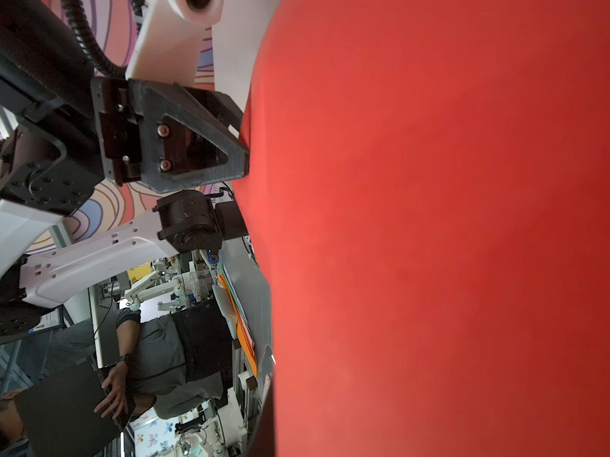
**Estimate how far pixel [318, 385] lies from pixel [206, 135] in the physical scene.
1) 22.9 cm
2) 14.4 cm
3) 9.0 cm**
2)

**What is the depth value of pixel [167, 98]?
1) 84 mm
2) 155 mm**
2)

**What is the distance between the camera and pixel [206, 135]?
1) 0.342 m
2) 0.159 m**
2)

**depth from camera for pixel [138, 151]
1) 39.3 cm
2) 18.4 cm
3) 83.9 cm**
2)

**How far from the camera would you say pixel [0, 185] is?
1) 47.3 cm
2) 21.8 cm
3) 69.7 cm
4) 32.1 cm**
2)

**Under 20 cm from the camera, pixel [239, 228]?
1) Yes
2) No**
2)

